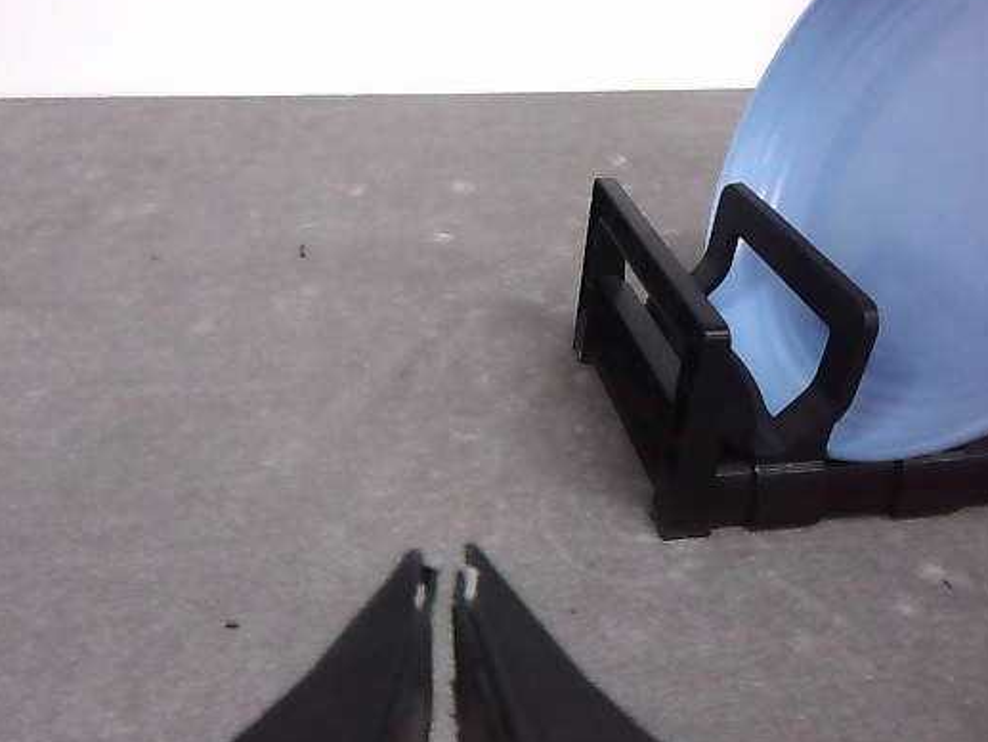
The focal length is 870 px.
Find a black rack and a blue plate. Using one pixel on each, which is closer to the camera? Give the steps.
Black rack: pixel (730, 463), depth: about 28.5 cm
Blue plate: pixel (883, 136), depth: about 33.3 cm
Comparison: 28.5 < 33.3
Closer: black rack
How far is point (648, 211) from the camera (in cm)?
51.0
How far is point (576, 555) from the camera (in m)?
0.280
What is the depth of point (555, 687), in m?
0.086
